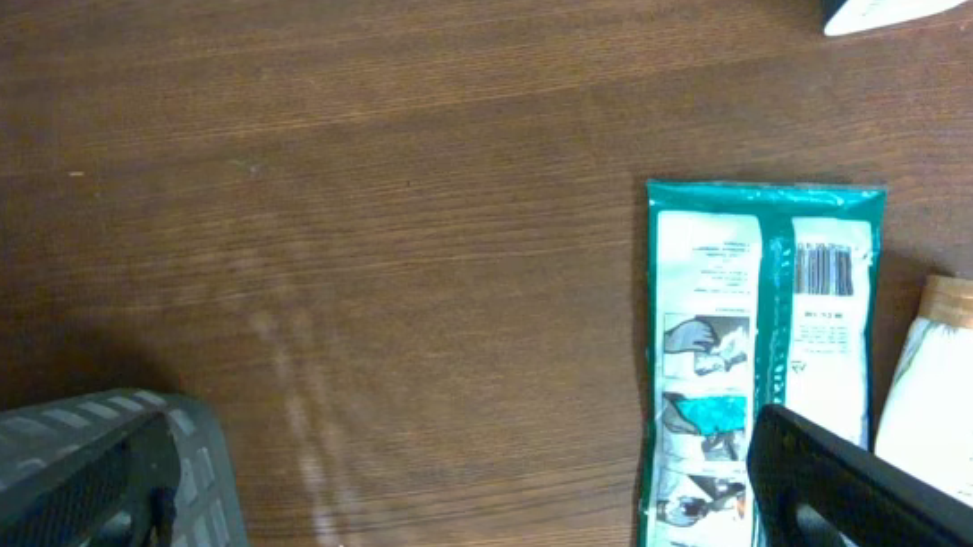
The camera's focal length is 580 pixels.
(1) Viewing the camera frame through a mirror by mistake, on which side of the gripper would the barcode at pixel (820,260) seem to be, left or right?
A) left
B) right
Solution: A
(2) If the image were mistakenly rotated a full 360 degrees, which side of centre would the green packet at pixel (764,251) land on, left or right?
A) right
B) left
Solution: A
